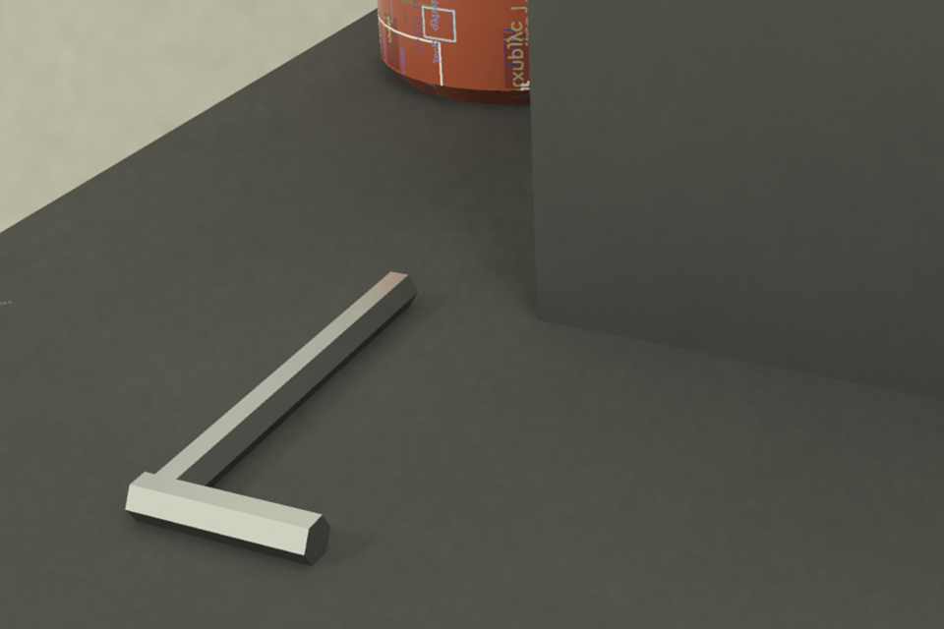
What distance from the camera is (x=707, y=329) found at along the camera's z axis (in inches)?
11.34

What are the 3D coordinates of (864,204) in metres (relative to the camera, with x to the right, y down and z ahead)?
(0.067, -0.019, 0.262)

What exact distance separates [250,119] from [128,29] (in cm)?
57.9

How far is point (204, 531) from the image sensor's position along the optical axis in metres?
0.240

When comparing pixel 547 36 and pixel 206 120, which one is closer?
pixel 547 36

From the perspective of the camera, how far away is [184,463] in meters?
0.251

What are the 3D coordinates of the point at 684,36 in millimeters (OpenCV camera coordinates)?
(37, -48, 265)

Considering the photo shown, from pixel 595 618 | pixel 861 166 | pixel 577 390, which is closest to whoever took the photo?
pixel 595 618

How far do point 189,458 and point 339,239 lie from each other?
10.4cm

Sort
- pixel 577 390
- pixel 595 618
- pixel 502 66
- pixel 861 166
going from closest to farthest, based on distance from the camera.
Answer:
1. pixel 595 618
2. pixel 861 166
3. pixel 577 390
4. pixel 502 66

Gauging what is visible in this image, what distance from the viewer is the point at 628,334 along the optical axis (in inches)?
11.69

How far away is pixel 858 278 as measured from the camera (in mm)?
269

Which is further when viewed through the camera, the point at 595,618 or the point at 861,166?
the point at 861,166

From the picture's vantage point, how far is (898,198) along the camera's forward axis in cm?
25.9

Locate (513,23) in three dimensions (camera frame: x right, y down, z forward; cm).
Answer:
(1.1, -7.7, 40.6)

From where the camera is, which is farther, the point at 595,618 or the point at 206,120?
the point at 206,120

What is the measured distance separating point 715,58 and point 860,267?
0.044 metres

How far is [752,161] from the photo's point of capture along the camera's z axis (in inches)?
10.59

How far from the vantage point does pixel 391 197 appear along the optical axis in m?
0.367

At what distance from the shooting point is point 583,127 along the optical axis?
28.2 cm

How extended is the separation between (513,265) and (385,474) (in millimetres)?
84

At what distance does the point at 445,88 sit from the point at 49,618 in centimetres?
23.0
